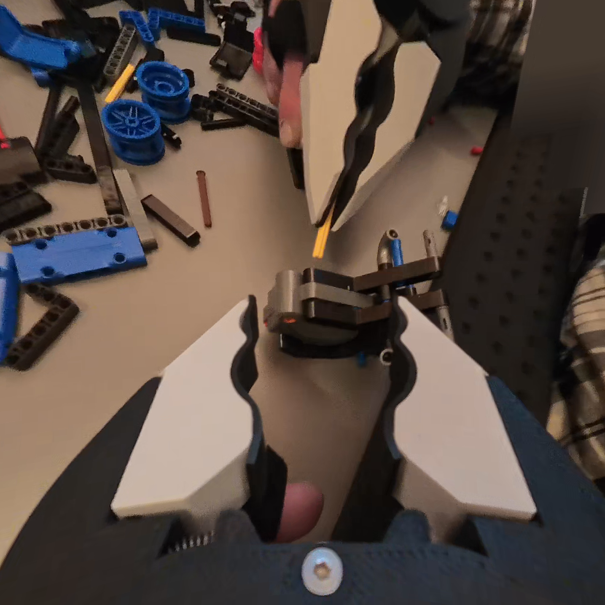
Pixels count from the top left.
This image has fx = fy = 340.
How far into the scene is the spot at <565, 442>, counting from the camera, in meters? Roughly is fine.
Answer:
0.19 m
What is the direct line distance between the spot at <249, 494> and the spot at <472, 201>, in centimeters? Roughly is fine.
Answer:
27 cm
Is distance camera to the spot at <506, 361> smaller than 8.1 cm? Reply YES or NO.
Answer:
NO
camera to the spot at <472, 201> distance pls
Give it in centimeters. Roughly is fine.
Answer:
27 cm
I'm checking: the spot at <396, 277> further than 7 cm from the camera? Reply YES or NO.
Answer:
YES
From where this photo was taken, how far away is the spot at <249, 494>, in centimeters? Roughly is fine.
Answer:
7 cm
